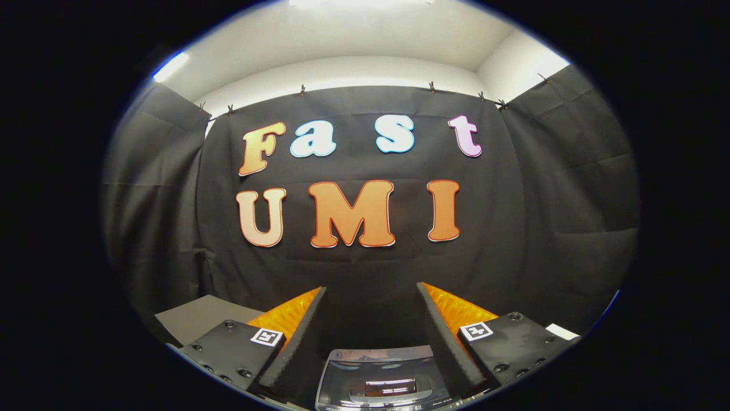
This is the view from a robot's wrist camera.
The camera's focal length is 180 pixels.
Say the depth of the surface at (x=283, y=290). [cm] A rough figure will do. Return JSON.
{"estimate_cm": 77}
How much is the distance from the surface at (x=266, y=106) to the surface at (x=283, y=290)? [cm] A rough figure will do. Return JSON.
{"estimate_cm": 124}
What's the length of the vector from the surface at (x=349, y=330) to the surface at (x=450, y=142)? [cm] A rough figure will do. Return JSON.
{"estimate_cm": 128}
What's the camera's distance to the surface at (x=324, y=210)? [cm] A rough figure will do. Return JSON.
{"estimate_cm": 80}
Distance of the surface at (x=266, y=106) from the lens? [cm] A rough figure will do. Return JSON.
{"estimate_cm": 84}
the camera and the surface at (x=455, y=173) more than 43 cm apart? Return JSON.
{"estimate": true}
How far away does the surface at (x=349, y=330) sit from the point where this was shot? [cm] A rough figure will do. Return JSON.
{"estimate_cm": 76}
